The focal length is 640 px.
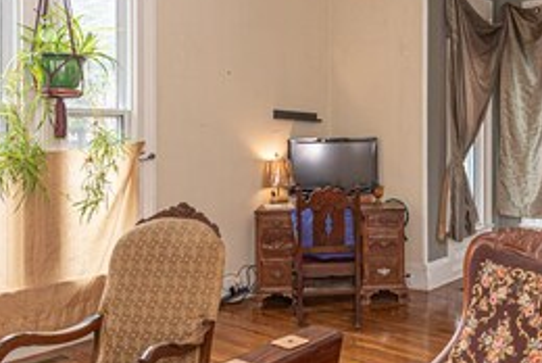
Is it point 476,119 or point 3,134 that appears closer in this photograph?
point 3,134

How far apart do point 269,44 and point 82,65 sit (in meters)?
2.01

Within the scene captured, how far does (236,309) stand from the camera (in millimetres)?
5217

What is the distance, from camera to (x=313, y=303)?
5.38 m

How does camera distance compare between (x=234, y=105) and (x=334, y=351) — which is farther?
(x=234, y=105)

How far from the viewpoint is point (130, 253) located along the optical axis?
118 inches

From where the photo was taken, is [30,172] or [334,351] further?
[30,172]

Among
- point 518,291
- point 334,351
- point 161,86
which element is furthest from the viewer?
point 161,86

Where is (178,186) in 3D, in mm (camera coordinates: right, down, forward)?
(-661, 31, 5031)

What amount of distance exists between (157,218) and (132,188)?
1622mm

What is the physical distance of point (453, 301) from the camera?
5.17 meters

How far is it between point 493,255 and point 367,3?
4190 millimetres

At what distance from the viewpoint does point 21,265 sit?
4153mm

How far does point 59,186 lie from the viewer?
4.31 metres

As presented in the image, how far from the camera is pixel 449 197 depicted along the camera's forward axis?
223 inches

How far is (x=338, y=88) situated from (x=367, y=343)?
2.71 meters

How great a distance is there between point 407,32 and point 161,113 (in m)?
2.23

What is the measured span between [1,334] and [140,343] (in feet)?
5.11

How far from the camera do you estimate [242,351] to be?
4.18 m

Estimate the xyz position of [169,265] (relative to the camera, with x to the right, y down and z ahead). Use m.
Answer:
(-0.41, 0.36, 2.92)

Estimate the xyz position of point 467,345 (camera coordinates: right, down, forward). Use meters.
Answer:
(0.65, 0.54, 2.05)

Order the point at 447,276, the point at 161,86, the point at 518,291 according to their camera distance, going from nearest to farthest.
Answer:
the point at 518,291 → the point at 161,86 → the point at 447,276

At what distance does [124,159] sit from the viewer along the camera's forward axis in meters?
4.64
